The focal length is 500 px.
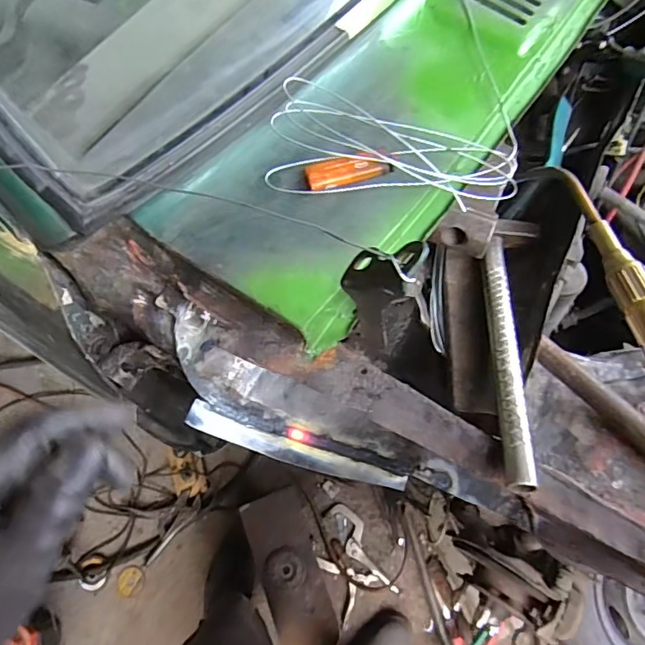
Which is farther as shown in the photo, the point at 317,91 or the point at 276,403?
the point at 276,403

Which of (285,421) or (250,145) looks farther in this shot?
(285,421)

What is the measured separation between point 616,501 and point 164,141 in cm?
46.5

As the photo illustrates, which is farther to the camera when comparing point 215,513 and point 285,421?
point 215,513

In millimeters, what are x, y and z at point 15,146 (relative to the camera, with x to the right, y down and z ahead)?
(-230, -132, 373)

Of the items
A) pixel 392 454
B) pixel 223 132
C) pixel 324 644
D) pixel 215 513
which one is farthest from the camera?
pixel 215 513

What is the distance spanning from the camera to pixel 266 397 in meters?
0.52

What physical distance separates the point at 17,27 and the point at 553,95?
1.52 metres

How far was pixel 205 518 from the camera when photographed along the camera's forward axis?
1.31 meters

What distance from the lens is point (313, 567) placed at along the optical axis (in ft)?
3.47

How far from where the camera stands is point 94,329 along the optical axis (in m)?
0.47

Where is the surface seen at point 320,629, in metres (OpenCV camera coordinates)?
(-0.004, 0.629, 1.022)

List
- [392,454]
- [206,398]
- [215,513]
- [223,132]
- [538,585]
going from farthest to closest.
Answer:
[215,513] → [538,585] → [206,398] → [392,454] → [223,132]

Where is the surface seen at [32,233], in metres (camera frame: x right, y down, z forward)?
(-0.238, -0.073, 0.409)

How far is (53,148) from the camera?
0.39 meters

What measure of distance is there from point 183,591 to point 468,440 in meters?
1.16

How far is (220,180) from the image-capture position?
41.2cm

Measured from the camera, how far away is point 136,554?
129.1cm

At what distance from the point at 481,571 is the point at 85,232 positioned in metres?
0.86

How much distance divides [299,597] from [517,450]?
2.798 ft

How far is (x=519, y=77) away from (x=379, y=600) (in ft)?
4.05

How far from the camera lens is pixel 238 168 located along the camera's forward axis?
1.362 feet

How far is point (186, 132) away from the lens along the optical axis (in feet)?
1.34
